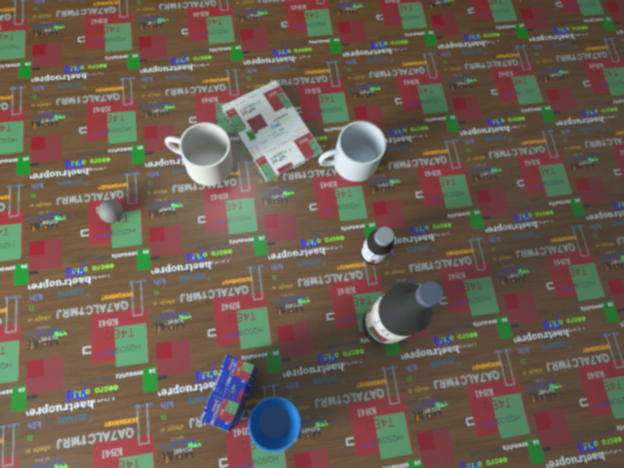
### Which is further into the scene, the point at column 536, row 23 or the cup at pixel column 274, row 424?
point at column 536, row 23

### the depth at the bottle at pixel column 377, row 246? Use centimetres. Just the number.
87.0

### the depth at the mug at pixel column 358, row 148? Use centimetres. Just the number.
102.5

